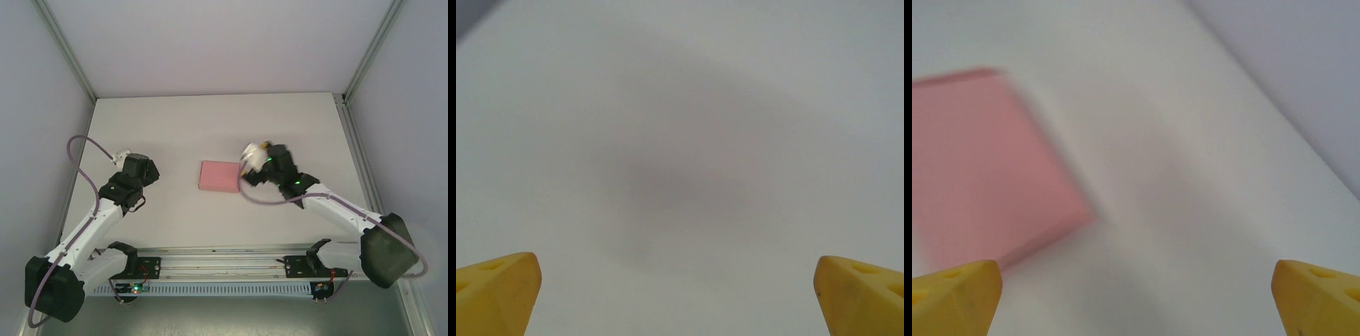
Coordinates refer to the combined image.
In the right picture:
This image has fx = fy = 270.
1. Compute the lateral displacement of the paper box at (985, 164) from the center of the fingertips. (Unit: millimeters)
left 128 mm
2. Tell me whether the jaws would still fall short of the paper box at (985, 164) once pushed 200 mm along their axis. Write 1 for yes and 0 for no.
0
